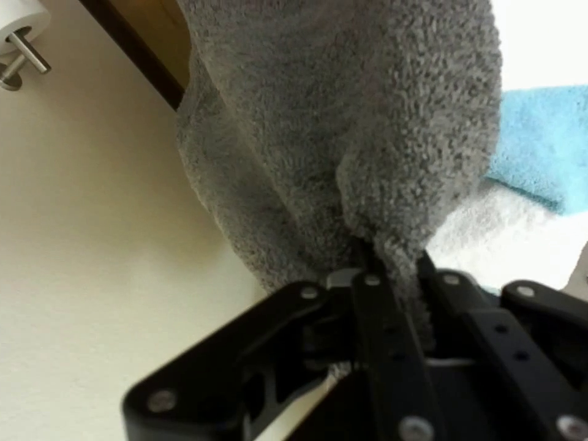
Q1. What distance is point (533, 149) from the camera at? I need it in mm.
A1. Roughly 311 millimeters.

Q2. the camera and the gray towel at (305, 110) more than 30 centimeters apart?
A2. Nope.

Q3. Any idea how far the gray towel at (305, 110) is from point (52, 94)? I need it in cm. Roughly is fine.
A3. Roughly 80 centimeters.

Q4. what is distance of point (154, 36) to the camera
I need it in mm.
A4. Roughly 1181 millimeters.

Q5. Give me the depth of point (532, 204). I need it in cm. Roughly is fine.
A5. Roughly 32 centimeters.

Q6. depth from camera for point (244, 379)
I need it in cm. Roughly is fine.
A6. Roughly 10 centimeters.

